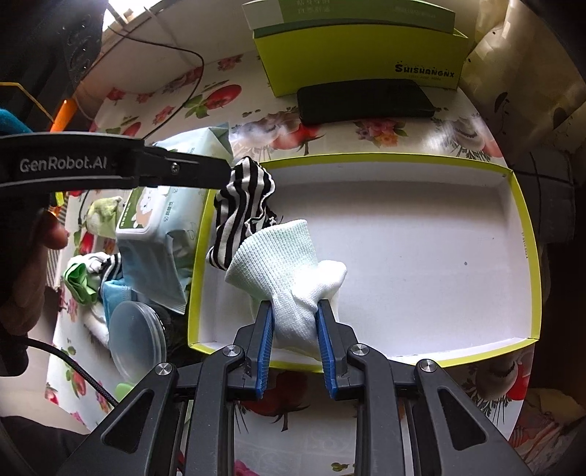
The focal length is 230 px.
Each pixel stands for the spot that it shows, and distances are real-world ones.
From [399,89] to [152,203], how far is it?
300 millimetres

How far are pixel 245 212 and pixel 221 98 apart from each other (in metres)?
0.272

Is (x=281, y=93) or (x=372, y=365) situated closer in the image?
(x=372, y=365)

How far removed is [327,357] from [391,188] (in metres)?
0.155

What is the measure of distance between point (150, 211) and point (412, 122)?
278mm

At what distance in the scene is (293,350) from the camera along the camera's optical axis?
0.381ft

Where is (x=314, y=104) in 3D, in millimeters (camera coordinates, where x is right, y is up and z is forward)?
(26, 170, 224)

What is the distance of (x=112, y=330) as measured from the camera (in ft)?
0.462

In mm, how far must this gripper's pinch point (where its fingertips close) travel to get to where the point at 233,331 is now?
73

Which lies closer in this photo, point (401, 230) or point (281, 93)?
point (401, 230)

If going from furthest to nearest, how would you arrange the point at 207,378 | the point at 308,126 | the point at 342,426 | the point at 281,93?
the point at 281,93
the point at 308,126
the point at 342,426
the point at 207,378

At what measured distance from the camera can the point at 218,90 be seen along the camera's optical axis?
30.3 centimetres

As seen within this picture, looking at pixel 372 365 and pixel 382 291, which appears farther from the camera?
pixel 382 291

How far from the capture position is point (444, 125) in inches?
7.45

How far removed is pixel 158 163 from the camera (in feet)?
0.315

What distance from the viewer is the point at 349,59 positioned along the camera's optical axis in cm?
19.5

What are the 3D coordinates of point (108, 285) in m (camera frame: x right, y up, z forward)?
(-0.180, -0.036, 0.165)

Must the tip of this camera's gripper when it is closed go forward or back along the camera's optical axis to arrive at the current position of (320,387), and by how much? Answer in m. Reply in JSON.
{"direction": "forward", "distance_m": 0.021}

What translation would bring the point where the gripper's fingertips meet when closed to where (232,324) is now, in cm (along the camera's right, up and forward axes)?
(-5.1, -2.6, 4.6)

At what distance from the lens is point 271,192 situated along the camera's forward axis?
157mm

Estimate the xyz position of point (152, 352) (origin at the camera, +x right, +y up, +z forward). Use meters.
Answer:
(-0.101, -0.075, 0.127)

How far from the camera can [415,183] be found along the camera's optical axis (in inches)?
6.75

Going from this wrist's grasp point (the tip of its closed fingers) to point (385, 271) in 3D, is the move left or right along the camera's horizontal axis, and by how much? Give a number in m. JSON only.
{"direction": "right", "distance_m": 0.070}

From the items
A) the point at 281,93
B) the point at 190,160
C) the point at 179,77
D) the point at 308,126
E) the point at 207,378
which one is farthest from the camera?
the point at 179,77

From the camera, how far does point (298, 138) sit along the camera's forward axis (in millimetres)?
223

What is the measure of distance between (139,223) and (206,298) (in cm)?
8.4

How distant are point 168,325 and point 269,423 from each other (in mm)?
119
